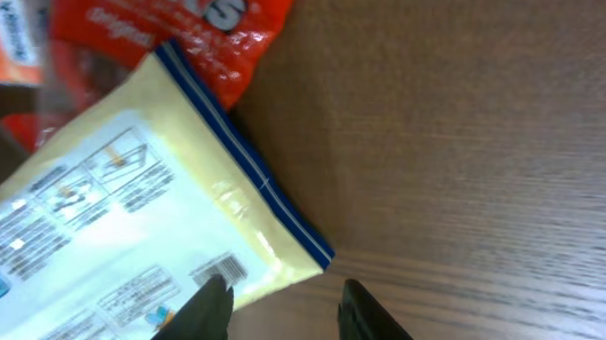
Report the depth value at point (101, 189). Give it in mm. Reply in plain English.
The camera is separated from point (101, 189) by 166 millimeters.

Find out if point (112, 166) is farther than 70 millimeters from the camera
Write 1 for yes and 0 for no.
1

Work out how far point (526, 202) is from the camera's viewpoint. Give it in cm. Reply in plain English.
From the viewpoint of this photo, point (526, 202) is 17.5 centimeters away.

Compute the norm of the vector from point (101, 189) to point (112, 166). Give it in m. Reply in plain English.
The actual distance between point (101, 189) and point (112, 166) is close to 0.014 meters.

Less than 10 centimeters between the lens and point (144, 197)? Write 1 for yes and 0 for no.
0

